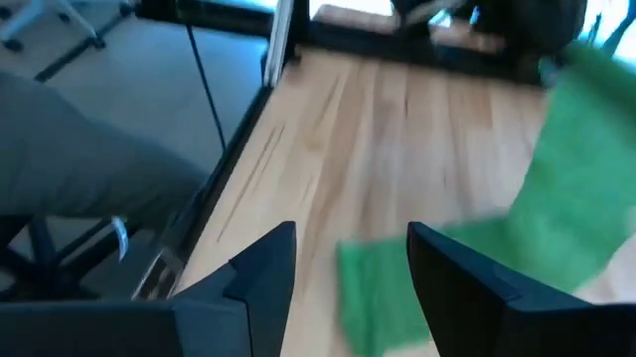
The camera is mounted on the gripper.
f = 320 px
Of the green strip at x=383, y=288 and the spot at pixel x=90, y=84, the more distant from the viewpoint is the spot at pixel x=90, y=84.
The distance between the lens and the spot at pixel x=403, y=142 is 41.1cm.
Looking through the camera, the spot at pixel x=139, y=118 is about 141.0cm away.
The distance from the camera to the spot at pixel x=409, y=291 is 29.2cm.
